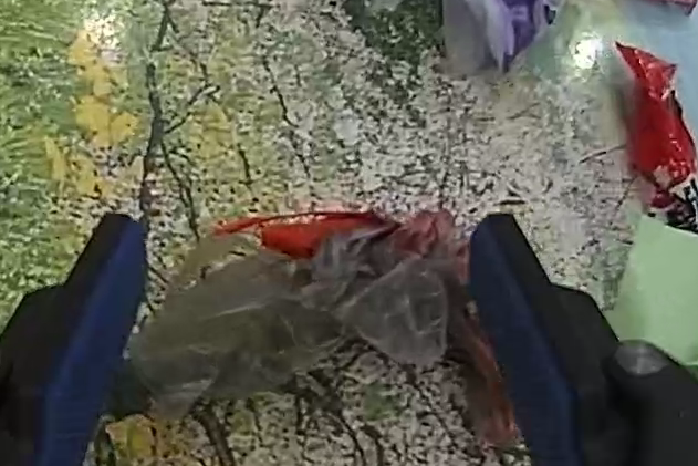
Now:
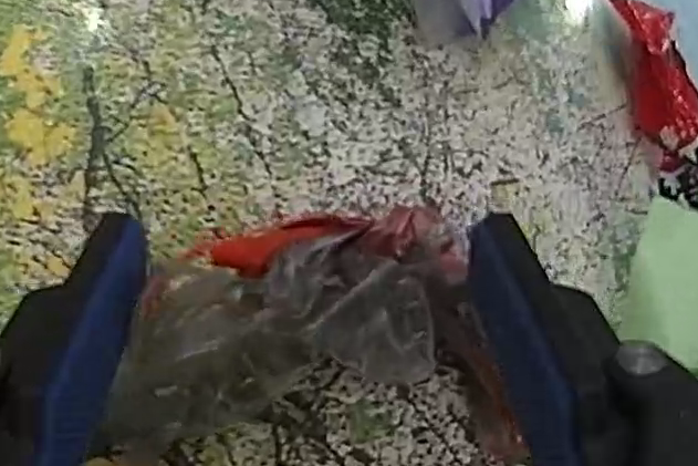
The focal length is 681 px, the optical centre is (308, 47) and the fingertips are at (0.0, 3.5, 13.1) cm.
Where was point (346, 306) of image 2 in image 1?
[374, 291]
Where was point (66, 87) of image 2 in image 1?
[131, 80]
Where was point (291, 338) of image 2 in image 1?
[327, 314]
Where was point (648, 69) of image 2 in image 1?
[648, 113]
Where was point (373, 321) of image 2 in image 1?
[397, 307]
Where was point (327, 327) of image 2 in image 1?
[358, 308]
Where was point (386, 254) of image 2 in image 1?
[412, 249]
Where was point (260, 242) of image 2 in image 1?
[307, 228]
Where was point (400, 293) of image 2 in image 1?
[422, 284]
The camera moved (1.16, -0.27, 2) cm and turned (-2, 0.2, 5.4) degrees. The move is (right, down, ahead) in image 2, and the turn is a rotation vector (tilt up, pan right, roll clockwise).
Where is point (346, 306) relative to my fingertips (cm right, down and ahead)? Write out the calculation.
In image 1: (374, 291)
Lens distortion: small
Corrected for the turn = (374, 291) rotated by (2, -0.2, -5.4) degrees = (392, 257)
Parallax in y = 257 − 306 = -49 px
Pixels from centre = 257 − 47 = 210 px
Depth = (focal length × move down − pixels from centre × move ahead) ÷ parallax = (681 × (-0.27) − 210 × 2) ÷ (-49) = (-183.87 − 420) ÷ (-49) = -603.87 ÷ (-49) = 12.3 cm
Right of the camera ≈ 0.7 cm
Down from the camera ≈ 4.9 cm
Offset = (right, down, depth) − fingertips = (0.7, 4.9, 12.3) − (0.0, 3.5, 13.1) = (0.7, 1.4, -0.8) cm
Would closing now pinch that exact spot? maybe
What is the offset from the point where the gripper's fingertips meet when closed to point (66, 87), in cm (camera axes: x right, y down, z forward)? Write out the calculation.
In image 1: (131, 80)
Lens distortion: too large to triangulate
Estimated depth ≈ 15.9 cm
Right of the camera ≈ -5.9 cm
Down from the camera ≈ 1.0 cm
Offset = (right, down, depth) − fingertips = (-5.9, 1.0, 15.9) − (0.0, 3.5, 13.1) = (-5.9, -2.5, 2.8) cm
Would closing now pinch that exact spot? no
